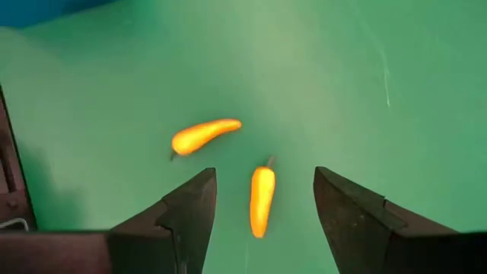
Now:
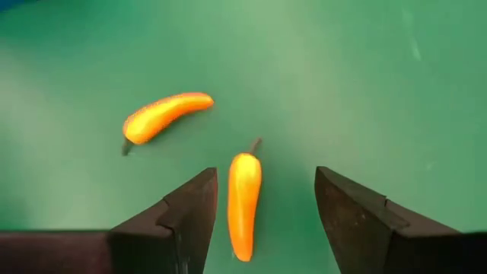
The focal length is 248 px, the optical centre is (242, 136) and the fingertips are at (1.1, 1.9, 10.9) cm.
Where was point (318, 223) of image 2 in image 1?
[318, 223]
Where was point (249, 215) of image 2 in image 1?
[265, 210]
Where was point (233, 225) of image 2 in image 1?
[253, 215]
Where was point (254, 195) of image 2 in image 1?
[269, 197]
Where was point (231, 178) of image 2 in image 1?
[253, 184]
